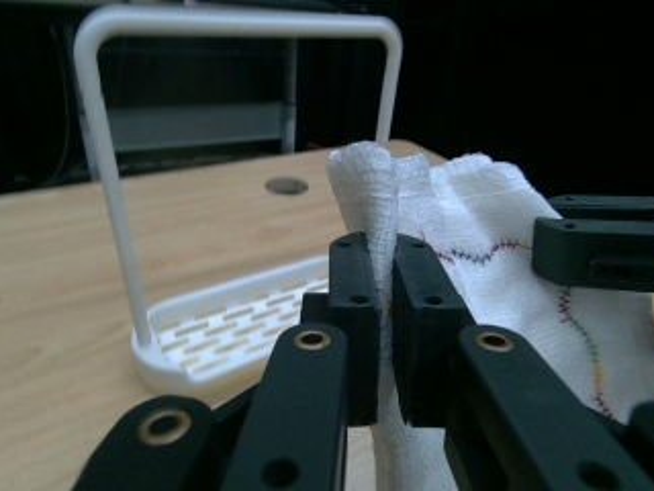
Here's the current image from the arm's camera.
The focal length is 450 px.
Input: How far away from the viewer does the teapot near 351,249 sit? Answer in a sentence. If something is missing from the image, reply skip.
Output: skip
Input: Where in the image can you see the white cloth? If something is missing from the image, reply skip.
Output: 503,226
